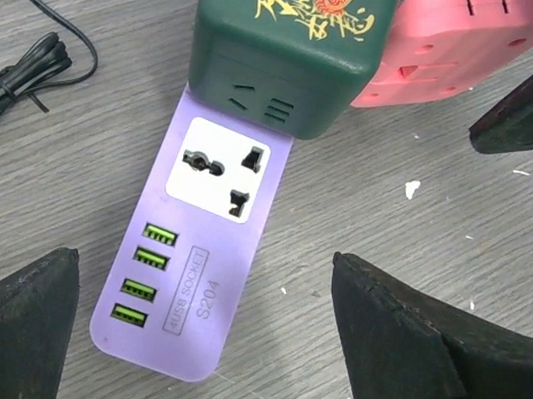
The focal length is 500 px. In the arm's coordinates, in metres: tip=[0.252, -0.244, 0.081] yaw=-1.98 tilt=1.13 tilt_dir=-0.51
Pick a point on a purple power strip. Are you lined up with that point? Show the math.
Purple power strip: at (164, 313)
Spot straight below the gripper: (186, 276)
Gap right in the image ≈ -0.007 m
Gap up in the image ≈ -0.013 m
Image right, in the arm's axes = (cos(yaw), sin(yaw)) = (cos(-1.98), sin(-1.98)) = (-0.398, -0.917)
Image up, in the arm's axes = (-sin(yaw), cos(yaw)) = (0.917, -0.398)
Move = gap right × image right + gap up × image up = -0.007 × (-0.398, -0.917) + (-0.013) × (0.917, -0.398) = (-0.009, 0.012) m
Goal = tip + move = (0.252, -0.244) + (-0.009, 0.012) = (0.243, -0.232) m
Distance to move = √((-0.009)² + 0.012²) = 0.015 m
Lined up (within 0.02 m)? 0.015 < 0.02, so yes
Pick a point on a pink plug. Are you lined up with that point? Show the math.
Pink plug: at (467, 25)
Spot straight below the gripper: (186, 276)
Gap right in the image ≈ 0.078 m
Gap up in the image ≈ 0.073 m
Image right, in the arm's axes = (cos(yaw), sin(yaw)) = (cos(-1.98), sin(-1.98)) = (-0.398, -0.917)
Image up, in the arm's axes = (-sin(yaw), cos(yaw)) = (0.917, -0.398)
Move = gap right × image right + gap up × image up = 0.078 × (-0.398, -0.917) + 0.073 × (0.917, -0.398) = (0.036, -0.101) m
Goal = tip + move = (0.252, -0.244) + (0.036, -0.101) = (0.288, -0.345) m
Distance to move = √(0.036² + (-0.101)²) = 0.107 m
Lined up (within 0.02 m)? 0.107 ≥ 0.02, so no
